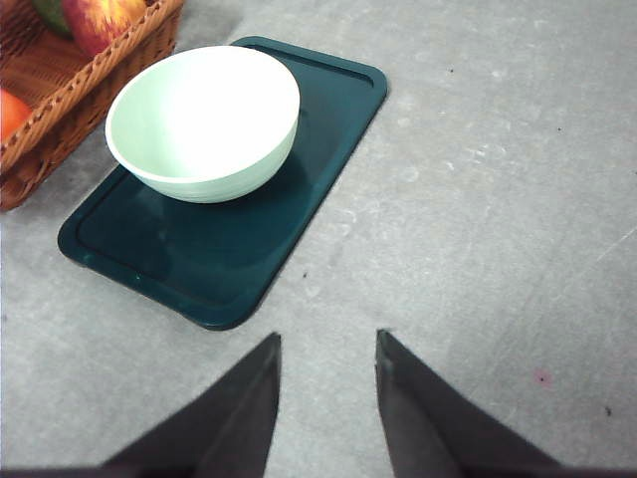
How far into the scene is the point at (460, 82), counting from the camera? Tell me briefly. 40.0 cm from the camera.
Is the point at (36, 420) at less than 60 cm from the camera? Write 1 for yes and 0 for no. 1
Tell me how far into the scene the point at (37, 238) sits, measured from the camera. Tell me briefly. Estimated at 33.8 cm.
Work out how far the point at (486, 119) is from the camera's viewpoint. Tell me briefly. Estimated at 37.5 cm.
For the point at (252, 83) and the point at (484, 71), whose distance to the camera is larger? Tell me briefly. I'd go with the point at (484, 71).
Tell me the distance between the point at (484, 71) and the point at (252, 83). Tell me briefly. Roughly 20.8 cm in a straight line.
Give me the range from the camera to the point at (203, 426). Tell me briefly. 7.8 cm.
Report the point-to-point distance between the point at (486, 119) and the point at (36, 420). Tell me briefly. They're about 38.4 cm apart.
